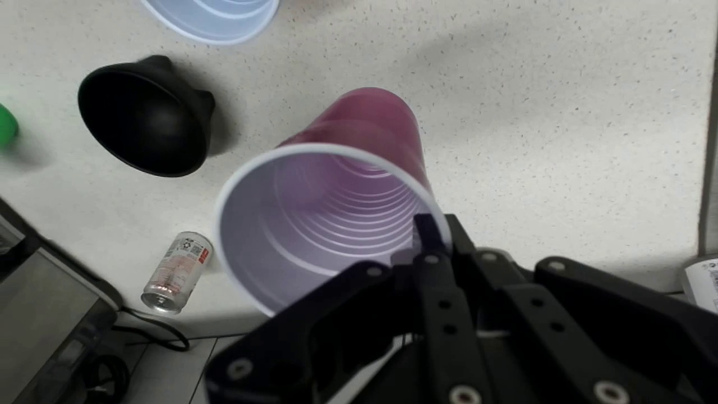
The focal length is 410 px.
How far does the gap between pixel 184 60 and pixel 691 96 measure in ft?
1.52

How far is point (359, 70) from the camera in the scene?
38.3cm

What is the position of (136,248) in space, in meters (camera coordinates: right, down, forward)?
(-0.360, 0.082, 0.652)

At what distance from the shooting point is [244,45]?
1.255 feet

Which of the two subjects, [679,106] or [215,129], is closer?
[679,106]

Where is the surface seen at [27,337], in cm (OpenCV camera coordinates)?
(-50.4, 21.1, 61.5)

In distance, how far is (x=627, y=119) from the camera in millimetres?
376

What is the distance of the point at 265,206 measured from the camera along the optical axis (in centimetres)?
19.4

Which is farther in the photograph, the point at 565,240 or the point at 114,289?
the point at 114,289

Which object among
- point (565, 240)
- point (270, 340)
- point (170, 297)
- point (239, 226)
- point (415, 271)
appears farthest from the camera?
point (170, 297)

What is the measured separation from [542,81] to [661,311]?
31.0 cm

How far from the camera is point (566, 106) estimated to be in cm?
37.8

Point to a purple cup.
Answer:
[384,114]

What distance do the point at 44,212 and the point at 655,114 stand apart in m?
0.80

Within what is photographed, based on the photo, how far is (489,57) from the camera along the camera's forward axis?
357 millimetres

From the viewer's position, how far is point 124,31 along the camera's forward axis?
0.39 meters

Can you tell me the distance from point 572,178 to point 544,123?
79mm

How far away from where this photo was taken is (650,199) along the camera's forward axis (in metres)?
0.43
